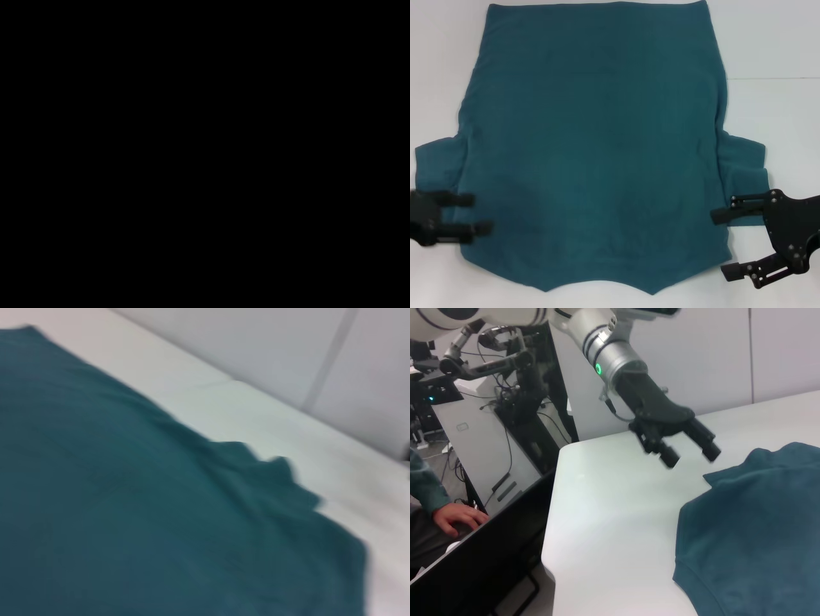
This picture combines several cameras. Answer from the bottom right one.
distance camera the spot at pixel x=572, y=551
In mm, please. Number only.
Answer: 513
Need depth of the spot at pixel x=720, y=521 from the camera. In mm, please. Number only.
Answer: 495
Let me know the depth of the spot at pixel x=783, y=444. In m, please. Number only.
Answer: 0.642
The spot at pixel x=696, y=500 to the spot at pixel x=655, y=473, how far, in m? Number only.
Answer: 0.130
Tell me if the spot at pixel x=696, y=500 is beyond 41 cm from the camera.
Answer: yes
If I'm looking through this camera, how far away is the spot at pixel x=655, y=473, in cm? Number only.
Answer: 65.0
